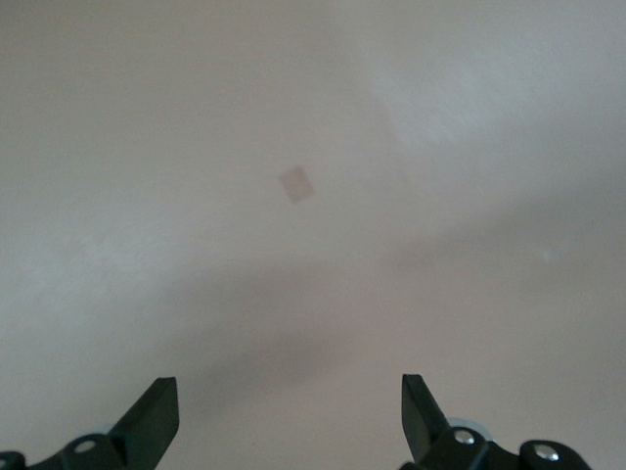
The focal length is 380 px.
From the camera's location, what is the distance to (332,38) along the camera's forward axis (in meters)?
0.34

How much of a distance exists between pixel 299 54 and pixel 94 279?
0.29 meters

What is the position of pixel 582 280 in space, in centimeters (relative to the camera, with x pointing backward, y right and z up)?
(-35.6, 25.3, -3.9)

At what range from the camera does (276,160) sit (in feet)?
1.14

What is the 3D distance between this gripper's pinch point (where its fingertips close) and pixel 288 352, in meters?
0.21

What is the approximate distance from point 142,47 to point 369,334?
338 millimetres

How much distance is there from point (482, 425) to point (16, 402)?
18.49 inches

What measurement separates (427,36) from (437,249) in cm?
19.1

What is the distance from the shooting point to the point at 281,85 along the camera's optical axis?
0.34m

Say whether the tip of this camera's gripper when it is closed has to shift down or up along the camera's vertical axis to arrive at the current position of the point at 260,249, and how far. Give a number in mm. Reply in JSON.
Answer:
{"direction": "up", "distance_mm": 53}

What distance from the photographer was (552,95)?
338 mm

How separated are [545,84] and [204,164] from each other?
31.6cm

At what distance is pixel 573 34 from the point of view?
1.088 ft

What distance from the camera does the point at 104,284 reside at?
36.5 cm

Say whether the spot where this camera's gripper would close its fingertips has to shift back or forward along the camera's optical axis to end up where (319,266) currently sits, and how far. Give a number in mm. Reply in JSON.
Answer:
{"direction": "forward", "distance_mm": 195}

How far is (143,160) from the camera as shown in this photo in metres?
0.35

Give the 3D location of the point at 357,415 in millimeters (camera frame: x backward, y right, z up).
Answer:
(-376, 41, -176)

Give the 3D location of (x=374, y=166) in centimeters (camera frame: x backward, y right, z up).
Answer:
(-34.8, 5.3, 6.6)

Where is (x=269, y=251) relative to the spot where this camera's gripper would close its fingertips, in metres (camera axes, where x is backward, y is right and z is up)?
(-0.194, -0.034, 0.051)

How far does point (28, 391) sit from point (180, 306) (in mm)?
181

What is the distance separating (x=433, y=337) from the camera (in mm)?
365

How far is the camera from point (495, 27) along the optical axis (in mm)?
332
